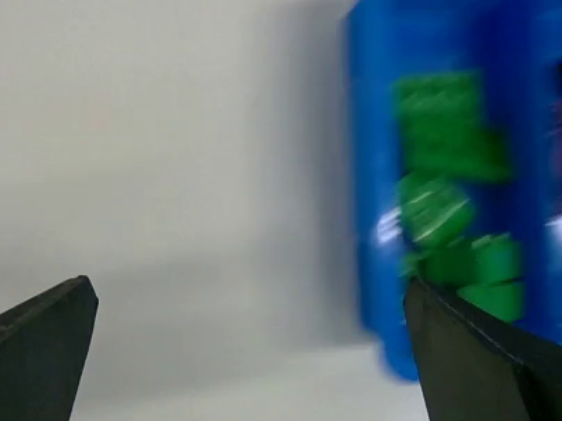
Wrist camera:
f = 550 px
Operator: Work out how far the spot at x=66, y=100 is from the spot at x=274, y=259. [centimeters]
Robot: Around 16cm, point to point.
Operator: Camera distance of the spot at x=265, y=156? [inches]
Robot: The camera is 13in from the spot at x=265, y=156.
